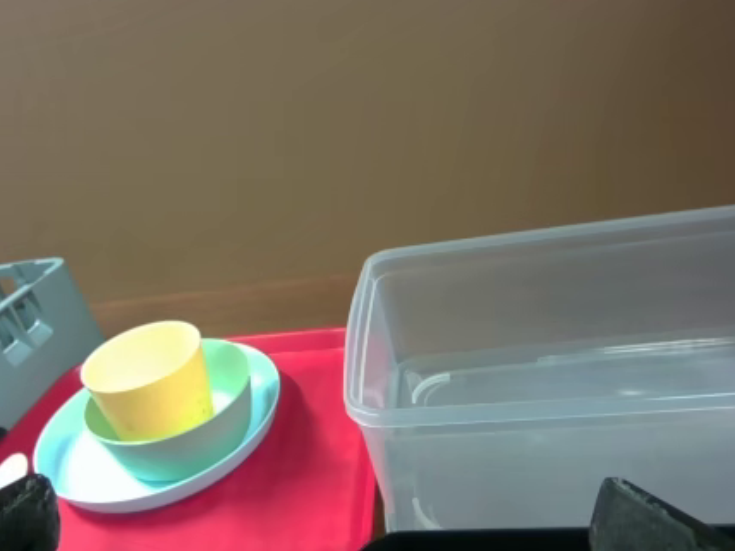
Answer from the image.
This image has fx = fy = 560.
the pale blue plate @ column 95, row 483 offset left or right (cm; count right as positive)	-15.7
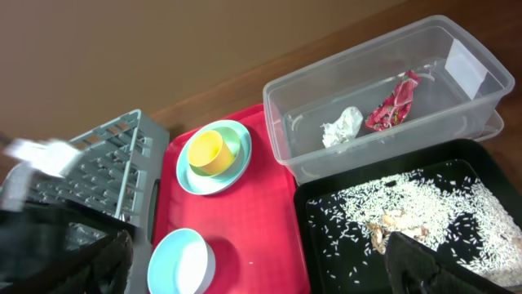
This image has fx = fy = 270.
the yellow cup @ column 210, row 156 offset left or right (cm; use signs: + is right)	-8.8
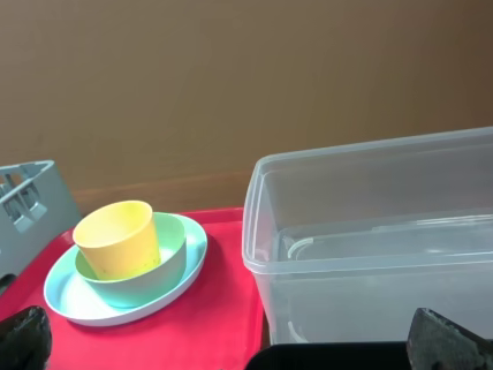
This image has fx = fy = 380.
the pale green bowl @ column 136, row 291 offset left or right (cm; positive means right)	-8.7
